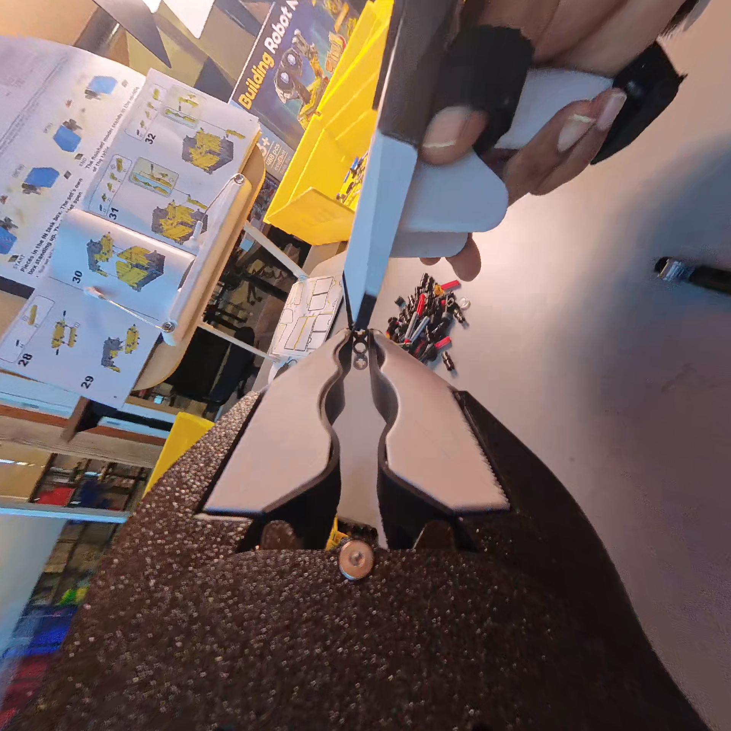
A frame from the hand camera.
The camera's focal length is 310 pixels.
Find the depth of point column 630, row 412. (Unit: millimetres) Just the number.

133

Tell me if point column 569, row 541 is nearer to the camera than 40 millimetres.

No.

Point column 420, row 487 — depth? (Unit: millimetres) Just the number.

68

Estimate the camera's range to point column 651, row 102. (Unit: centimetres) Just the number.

12.7

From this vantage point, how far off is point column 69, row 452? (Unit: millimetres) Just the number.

1934

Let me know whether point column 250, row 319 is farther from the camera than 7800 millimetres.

No.

